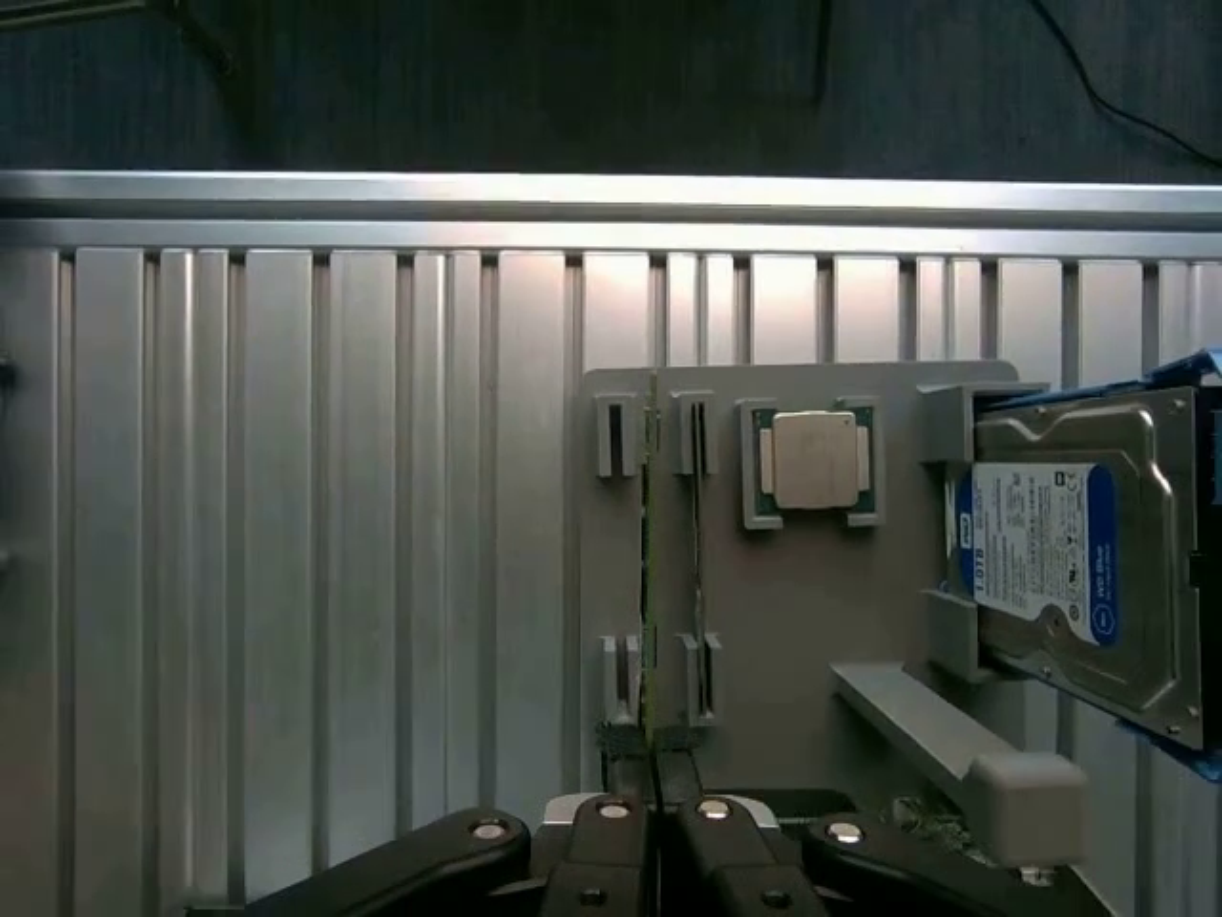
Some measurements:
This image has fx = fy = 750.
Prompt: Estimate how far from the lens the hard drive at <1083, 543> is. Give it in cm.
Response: roughly 24.7 centimetres

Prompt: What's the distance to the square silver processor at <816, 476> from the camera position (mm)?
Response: roughly 336 millimetres

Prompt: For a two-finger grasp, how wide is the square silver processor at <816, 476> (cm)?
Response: roughly 3.8 centimetres

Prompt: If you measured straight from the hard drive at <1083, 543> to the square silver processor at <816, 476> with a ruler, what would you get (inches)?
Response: roughly 4.4 inches

